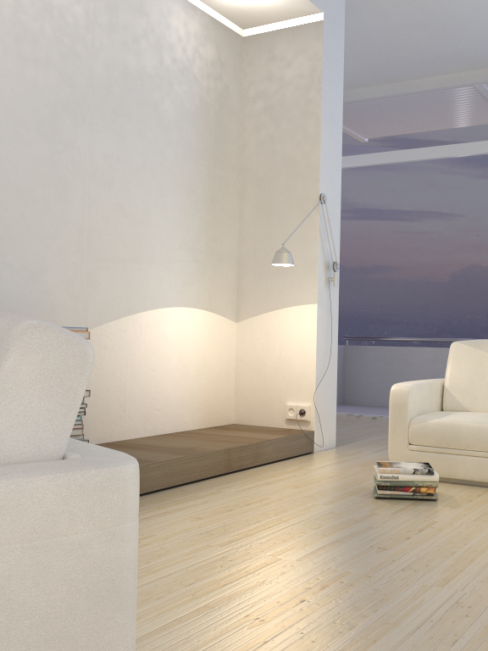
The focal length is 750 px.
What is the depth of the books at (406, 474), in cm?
402.1
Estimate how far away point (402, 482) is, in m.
4.01
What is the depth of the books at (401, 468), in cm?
402.2
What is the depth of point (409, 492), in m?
4.01
